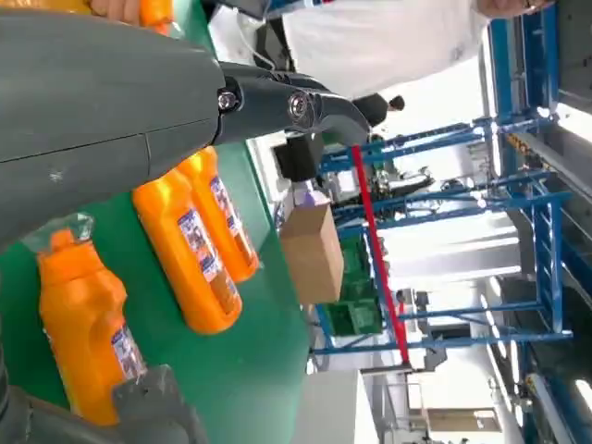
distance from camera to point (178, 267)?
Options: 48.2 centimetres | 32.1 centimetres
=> 48.2 centimetres
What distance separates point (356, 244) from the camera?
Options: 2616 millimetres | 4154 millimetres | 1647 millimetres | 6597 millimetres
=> 2616 millimetres
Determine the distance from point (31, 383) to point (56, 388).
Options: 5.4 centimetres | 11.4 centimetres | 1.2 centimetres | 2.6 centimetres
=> 2.6 centimetres
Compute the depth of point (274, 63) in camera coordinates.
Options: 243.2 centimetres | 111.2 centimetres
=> 111.2 centimetres
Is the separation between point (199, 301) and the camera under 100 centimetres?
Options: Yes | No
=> Yes
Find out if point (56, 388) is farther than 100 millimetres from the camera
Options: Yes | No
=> Yes
